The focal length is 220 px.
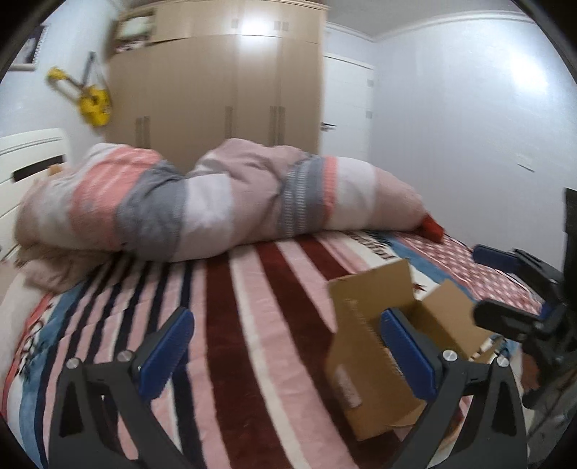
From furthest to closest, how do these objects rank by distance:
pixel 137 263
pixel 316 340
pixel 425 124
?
pixel 425 124 > pixel 137 263 > pixel 316 340

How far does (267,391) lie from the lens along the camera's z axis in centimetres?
28.1

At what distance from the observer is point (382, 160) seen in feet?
8.53

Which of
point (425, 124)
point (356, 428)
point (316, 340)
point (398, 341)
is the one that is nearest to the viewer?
point (398, 341)

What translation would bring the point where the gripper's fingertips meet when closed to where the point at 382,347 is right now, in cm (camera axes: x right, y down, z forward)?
(8.2, 5.4, 3.4)

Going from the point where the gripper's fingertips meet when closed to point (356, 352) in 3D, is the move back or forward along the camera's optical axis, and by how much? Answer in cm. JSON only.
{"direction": "forward", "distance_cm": 7.2}

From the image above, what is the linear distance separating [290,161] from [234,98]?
1.46 meters

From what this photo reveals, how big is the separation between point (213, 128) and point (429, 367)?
2.11 m

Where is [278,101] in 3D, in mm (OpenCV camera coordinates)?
(-79, -1337, 1762)

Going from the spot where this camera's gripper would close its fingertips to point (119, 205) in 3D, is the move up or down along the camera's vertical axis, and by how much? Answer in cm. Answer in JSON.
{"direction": "up", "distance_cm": 12.6}

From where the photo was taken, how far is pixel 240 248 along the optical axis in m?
0.68

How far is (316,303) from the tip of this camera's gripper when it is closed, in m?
0.34

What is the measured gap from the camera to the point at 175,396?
0.25 metres

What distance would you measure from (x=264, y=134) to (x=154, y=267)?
1.73 metres

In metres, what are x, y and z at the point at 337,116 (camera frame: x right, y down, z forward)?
(0.638, -1.639, 2.463)

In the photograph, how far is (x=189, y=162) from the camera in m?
1.80

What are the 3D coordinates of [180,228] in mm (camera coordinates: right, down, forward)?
(-265, -39, 501)

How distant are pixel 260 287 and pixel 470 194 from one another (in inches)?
80.09

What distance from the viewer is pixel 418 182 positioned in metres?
2.07

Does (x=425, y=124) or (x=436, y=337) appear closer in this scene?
(x=436, y=337)

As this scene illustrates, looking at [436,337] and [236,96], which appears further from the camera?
[236,96]

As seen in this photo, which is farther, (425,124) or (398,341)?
(425,124)

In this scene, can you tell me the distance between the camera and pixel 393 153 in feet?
7.78

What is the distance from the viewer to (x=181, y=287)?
0.51 metres

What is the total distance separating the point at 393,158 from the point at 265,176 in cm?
238.7

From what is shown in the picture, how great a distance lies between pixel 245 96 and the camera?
5.441ft

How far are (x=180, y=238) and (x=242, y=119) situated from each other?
1.68 m
